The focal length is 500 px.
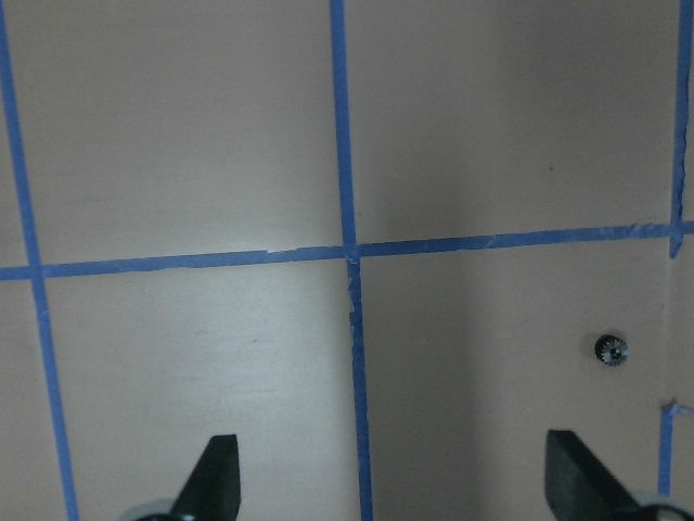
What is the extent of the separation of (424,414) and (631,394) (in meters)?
0.163

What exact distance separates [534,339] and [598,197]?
116 mm

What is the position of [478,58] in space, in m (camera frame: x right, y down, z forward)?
(0.091, -0.145, 0.356)

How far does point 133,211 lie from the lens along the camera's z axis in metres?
0.376

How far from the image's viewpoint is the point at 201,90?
1.187 feet

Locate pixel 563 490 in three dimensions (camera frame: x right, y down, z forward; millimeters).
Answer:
(57, 60, 133)

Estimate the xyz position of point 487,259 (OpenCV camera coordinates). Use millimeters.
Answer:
(103, -2, 378)

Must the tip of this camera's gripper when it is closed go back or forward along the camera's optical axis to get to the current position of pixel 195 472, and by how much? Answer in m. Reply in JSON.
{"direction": "back", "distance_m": 0.037}

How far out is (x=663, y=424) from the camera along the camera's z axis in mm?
397

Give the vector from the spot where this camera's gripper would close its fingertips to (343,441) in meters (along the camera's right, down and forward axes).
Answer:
(-0.018, 0.086, 0.243)

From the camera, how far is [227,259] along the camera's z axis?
381 millimetres

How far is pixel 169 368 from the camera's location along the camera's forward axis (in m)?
0.396

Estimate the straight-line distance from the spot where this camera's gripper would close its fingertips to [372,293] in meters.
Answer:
0.226

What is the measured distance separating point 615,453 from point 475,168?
0.832 feet

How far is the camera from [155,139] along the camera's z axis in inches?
14.48

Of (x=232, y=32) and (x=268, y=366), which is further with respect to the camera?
(x=268, y=366)

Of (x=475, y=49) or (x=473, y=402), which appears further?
(x=473, y=402)

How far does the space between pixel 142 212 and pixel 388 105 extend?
19.8 centimetres

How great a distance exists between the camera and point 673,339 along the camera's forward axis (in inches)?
15.19

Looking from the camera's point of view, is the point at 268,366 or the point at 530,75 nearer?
the point at 530,75

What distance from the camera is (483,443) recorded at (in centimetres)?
40.2

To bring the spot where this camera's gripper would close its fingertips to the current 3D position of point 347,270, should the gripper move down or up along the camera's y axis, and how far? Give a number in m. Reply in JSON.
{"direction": "up", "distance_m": 0.051}

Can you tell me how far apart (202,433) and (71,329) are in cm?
13.1

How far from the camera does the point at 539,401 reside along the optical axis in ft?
1.296

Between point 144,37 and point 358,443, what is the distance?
0.344 m
